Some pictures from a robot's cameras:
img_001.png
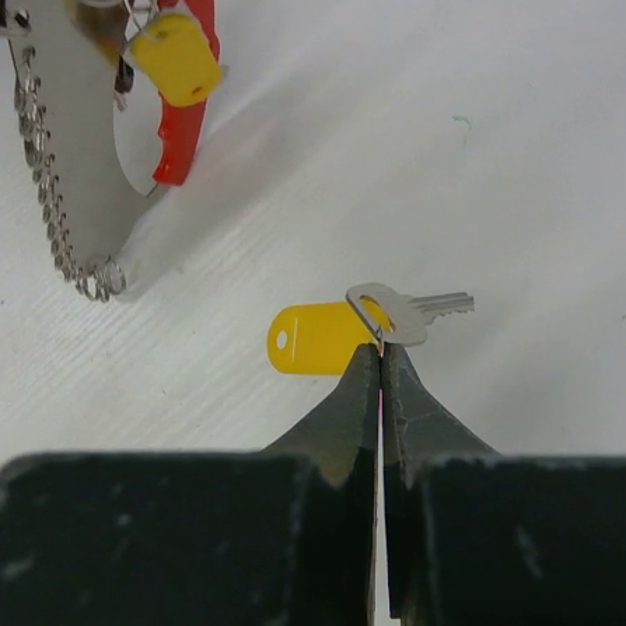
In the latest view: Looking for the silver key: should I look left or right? right
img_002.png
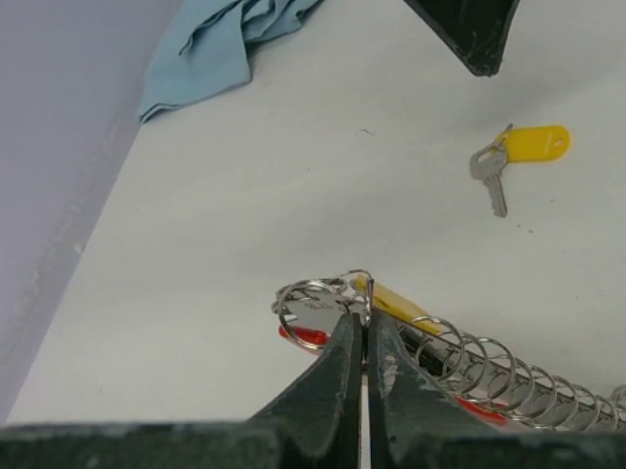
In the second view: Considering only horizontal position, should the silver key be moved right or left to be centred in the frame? left
